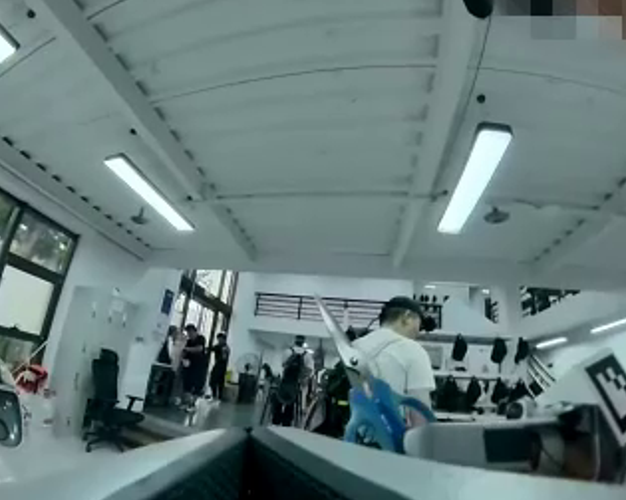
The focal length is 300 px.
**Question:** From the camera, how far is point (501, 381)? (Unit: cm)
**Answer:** 276.1 centimeters

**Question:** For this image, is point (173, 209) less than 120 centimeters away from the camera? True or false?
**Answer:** false

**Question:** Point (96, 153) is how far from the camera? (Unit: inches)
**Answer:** 87.1 inches

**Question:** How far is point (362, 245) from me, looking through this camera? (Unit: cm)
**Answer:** 366.0 centimeters

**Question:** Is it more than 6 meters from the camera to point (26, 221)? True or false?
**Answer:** false

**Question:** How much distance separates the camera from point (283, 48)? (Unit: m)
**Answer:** 1.499 meters

